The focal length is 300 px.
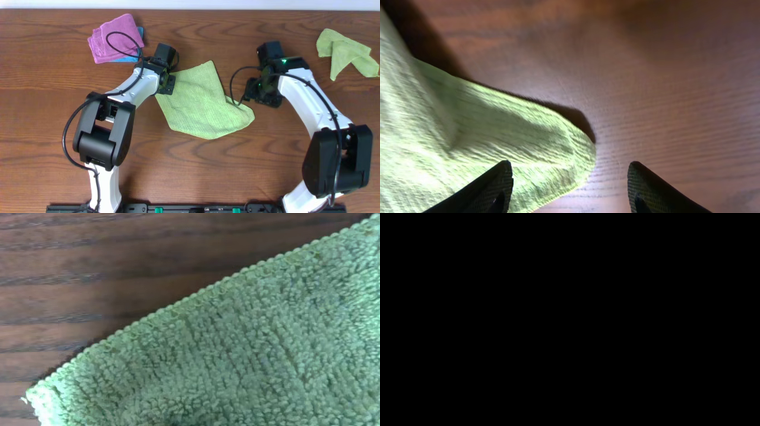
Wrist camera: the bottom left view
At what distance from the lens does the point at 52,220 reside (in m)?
0.093

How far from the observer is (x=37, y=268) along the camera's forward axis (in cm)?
9.4

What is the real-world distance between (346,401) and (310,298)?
33 millimetres

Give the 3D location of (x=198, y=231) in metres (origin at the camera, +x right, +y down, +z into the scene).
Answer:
(0.002, -0.027, 0.092)

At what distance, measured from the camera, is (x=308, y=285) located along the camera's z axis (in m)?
0.088

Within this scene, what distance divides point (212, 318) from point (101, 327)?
0.118 ft

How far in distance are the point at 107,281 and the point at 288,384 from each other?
0.211 ft

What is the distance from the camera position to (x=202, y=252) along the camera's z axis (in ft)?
0.301

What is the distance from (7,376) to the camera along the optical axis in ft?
0.317

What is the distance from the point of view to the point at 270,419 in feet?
0.290

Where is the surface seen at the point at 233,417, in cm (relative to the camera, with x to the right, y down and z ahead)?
(1.3, 3.0, 8.9)

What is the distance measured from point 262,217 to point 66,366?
0.077 meters

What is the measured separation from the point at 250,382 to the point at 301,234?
46 mm

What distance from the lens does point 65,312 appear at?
0.310 ft

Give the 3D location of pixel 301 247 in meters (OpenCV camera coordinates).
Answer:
(0.032, -0.021, 0.089)

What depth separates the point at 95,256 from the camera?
0.093 m

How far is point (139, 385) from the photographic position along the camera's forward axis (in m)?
0.091
